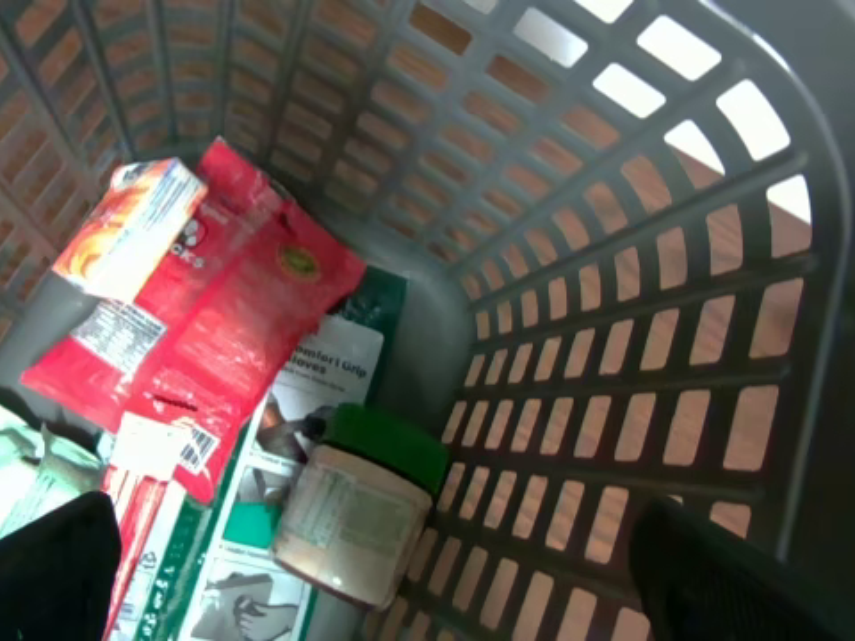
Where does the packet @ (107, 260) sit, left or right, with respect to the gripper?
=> From what I can see, left.
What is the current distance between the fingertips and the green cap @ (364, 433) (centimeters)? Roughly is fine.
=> The gap is 19 cm.
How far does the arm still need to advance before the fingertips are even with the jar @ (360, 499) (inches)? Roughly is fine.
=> About 5 in.
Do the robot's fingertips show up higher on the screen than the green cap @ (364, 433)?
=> No.
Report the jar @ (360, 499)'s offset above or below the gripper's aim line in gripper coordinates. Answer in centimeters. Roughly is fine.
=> It's 12 cm down in the gripper's frame.
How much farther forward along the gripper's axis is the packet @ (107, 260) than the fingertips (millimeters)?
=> 185 mm or so.
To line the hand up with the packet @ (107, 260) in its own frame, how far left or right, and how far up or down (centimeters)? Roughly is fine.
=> You'd move 12 cm left and 2 cm down.
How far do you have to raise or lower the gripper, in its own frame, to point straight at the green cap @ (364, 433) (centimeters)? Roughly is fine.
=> It's 10 cm down in the gripper's frame.
